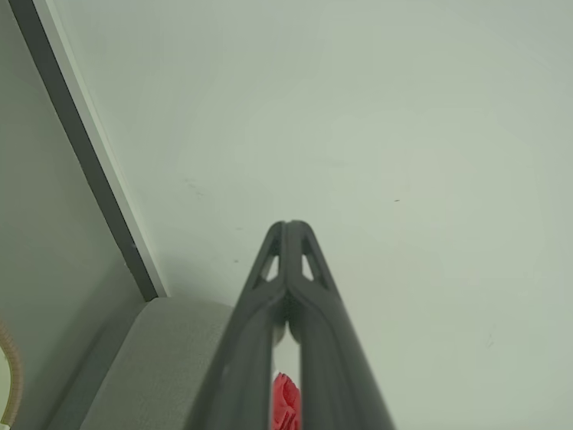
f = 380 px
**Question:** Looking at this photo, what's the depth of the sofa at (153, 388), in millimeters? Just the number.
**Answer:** 601

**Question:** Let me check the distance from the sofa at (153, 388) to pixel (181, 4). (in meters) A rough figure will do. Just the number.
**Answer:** 0.60

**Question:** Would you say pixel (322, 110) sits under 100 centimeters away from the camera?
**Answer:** yes

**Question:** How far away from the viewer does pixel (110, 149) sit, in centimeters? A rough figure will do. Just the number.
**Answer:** 65

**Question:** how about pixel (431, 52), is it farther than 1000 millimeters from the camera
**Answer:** no

